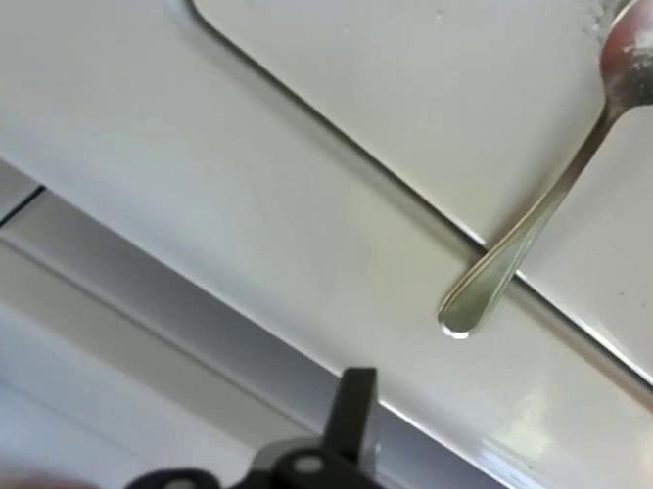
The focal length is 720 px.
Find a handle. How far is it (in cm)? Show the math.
Pixel: (473, 295)
Edge pixels: (445, 331), (605, 136)
Size in the image = sqrt((605 - 445)^2 + (331 - 136)^2) = 252 px
Actual size ≈ 10.1 cm
Distance = focal length * actual size / size in the image = 720 * 10.1 / 252 = 28.9 cm
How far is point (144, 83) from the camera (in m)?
0.247
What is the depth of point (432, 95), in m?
0.246
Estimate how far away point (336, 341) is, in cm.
30.8
